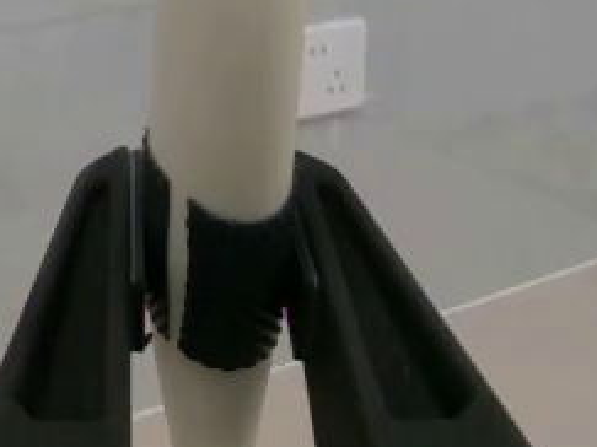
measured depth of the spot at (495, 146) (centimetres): 89.2
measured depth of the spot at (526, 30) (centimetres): 85.8
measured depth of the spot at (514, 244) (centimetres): 97.5
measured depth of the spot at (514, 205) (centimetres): 94.8
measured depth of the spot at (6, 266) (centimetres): 61.2
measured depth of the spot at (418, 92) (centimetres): 80.0
